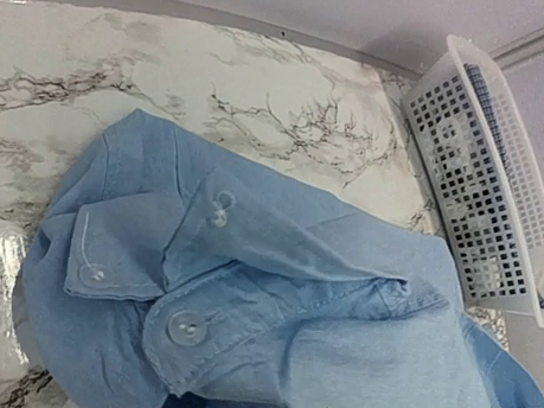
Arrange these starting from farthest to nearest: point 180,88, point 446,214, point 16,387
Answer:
point 446,214
point 180,88
point 16,387

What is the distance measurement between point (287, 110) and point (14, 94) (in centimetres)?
21.3

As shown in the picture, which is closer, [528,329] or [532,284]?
[532,284]

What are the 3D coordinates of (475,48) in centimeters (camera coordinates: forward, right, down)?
(48.0, 28.4, -21.7)

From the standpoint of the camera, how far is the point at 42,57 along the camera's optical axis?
8.05 inches

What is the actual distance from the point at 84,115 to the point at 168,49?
89 millimetres

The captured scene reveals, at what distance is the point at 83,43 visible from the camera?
0.225m

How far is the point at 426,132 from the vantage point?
451 mm

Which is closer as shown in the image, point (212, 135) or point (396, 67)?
point (212, 135)

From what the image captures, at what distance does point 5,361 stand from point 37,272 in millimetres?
49

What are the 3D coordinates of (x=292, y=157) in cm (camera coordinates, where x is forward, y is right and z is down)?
(31.9, 1.6, -3.7)

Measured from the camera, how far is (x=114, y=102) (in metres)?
0.230

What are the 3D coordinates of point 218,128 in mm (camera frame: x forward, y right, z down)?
(278, -37, -53)

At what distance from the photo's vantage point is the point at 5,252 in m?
0.166

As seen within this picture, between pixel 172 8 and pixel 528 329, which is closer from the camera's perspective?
pixel 172 8

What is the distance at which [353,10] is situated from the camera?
383mm

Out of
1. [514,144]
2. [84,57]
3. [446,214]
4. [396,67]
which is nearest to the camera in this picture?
[84,57]

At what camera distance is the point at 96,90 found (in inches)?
8.80

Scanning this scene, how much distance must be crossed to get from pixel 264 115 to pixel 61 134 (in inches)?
6.32

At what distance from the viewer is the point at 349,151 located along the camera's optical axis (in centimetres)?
37.4

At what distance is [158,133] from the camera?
236mm

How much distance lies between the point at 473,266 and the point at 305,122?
0.873ft

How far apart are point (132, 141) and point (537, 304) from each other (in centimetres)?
41.3
